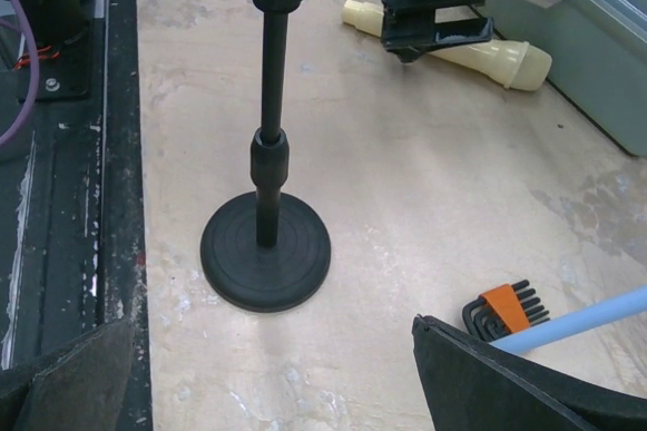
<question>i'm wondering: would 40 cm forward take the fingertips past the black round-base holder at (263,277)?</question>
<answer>yes</answer>
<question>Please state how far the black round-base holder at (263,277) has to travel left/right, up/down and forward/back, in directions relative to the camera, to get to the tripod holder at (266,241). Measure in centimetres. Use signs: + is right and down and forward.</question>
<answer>[0.3, -2.9, 0.1]</answer>
